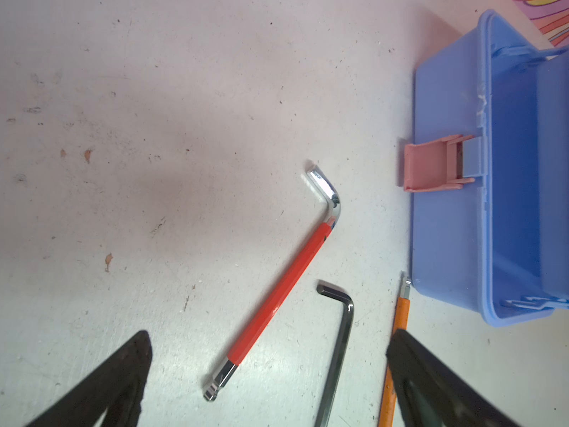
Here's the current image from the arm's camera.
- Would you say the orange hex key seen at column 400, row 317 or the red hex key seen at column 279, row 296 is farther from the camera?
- The orange hex key
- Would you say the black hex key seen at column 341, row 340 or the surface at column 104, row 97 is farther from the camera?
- The black hex key seen at column 341, row 340
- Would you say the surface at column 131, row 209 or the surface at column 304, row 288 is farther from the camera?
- The surface at column 304, row 288
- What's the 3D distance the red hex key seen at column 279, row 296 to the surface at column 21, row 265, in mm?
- 163 millimeters
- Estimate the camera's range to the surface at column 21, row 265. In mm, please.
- 125 millimeters
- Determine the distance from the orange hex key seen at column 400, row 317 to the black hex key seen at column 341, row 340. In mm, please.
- 75 millimeters
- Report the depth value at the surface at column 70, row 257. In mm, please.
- 136 millimeters
